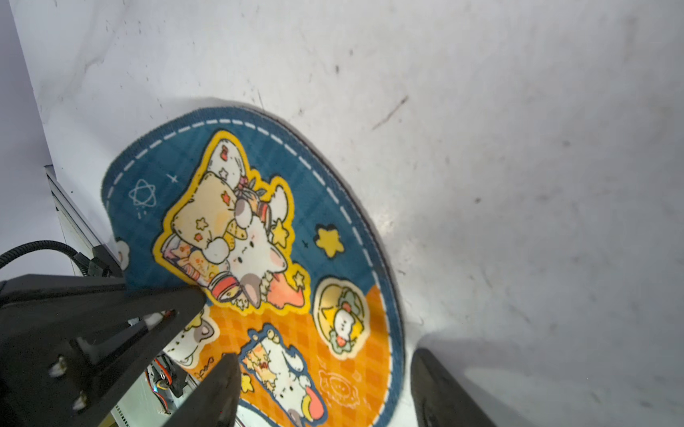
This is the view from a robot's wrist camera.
Let me know the depth of the spot at pixel column 399, row 408. Roughly is fine. -> It's roughly 11 centimetres from the lens.
Distance between the spot at pixel column 399, row 408 and the spot at pixel column 272, row 16 please
Roughly is fine. -> That's roughly 15 centimetres.
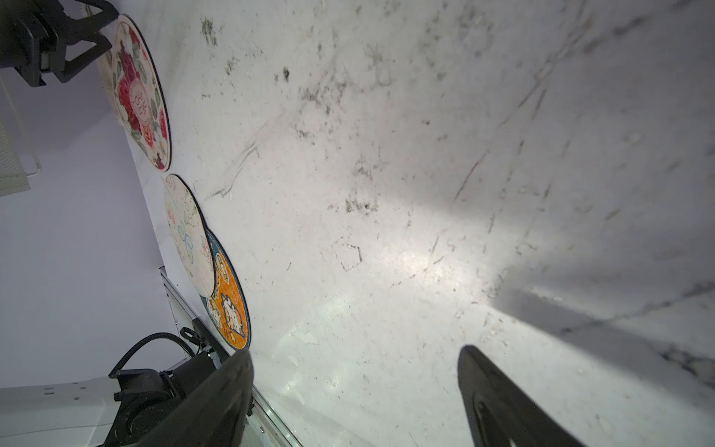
Let me know the depth of the spot at pixel column 264, row 311. Roughly is fine. -> It's roughly 27 centimetres from the lens.
Distance between the spot at pixel column 264, row 311 and the spot at pixel column 324, row 422 please
Roughly is fine. -> That's roughly 12 centimetres.
